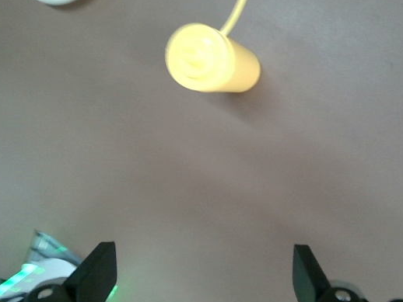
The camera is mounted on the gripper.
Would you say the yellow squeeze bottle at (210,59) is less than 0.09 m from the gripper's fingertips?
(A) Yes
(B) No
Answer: B
